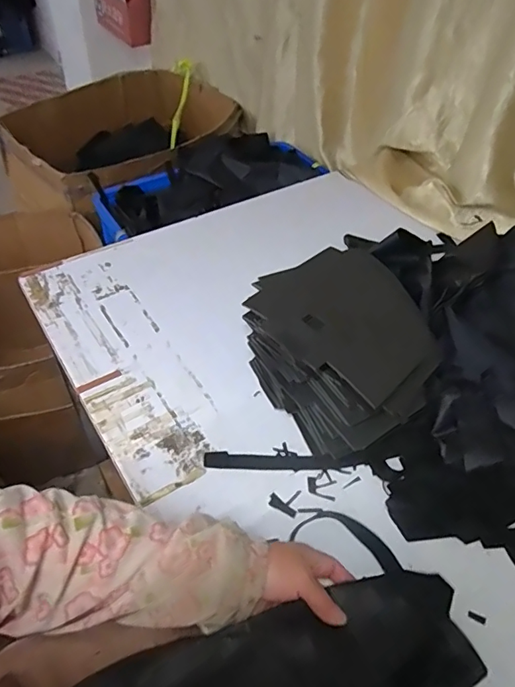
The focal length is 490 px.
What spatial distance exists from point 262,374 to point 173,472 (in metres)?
0.173

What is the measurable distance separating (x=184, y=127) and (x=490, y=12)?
1116 millimetres

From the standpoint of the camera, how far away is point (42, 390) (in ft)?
3.481

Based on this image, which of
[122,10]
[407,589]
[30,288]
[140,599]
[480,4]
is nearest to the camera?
[140,599]

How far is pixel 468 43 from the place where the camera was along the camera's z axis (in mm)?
893

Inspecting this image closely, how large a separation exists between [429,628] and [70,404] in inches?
34.78

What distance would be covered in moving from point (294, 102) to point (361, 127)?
215 millimetres

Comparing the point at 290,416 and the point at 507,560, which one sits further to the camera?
the point at 290,416

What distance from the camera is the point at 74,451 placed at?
116.4 cm

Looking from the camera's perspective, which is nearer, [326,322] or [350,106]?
[326,322]

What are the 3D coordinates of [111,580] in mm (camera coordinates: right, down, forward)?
(-114, 185, 384)

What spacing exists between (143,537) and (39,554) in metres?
0.083

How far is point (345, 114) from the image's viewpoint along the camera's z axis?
3.966 ft

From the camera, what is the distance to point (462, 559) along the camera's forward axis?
551 mm

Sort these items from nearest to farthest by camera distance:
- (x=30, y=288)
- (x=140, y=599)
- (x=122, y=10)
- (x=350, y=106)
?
(x=140, y=599) → (x=30, y=288) → (x=350, y=106) → (x=122, y=10)

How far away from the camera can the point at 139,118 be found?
1720 millimetres

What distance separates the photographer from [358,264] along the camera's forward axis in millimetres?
711

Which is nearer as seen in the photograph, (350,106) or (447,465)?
(447,465)

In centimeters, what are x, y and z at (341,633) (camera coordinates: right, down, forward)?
(7.6, 26.0, 44.2)

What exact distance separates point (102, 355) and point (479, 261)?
580mm

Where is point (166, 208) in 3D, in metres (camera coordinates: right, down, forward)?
(-0.216, -0.319, 1.165)

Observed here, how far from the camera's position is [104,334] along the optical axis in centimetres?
73.1

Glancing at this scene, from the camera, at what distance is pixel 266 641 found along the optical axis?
426mm
